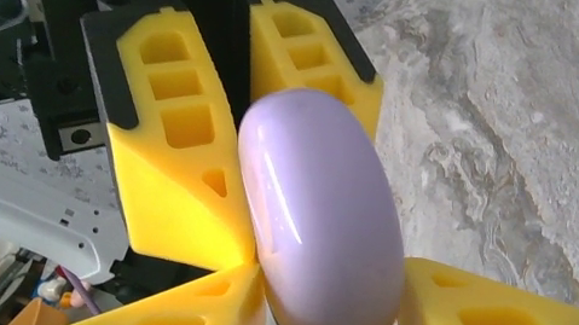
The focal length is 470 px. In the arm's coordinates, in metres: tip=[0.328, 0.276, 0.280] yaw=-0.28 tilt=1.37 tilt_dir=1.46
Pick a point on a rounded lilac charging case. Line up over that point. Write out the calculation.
Rounded lilac charging case: at (326, 225)
Going straight down, the gripper lands at: (329, 283)
Error right in the picture ~ 0.017 m
Error up in the picture ~ -0.006 m, after correcting for the viewing angle (in raw pixels, the point is above the landing spot)
Picture right, in the arm's axes = (cos(yaw), sin(yaw)) = (cos(-0.28), sin(-0.28)) = (0.961, -0.276)
Picture up, in the arm's axes = (-sin(yaw), cos(yaw)) = (0.276, 0.961)
Move = error right * picture right + error up * picture up = 0.017 * (0.961, -0.276) + (-0.006) * (0.276, 0.961) = (0.015, -0.010) m
Goal = tip + move = (0.328, 0.276) + (0.015, -0.010) = (0.343, 0.266) m
Length of the move = sqrt(0.015**2 + (-0.010)**2) = 0.018 m
Lined up before moving (within 0.02 m)? 0.018 < 0.02, so yes
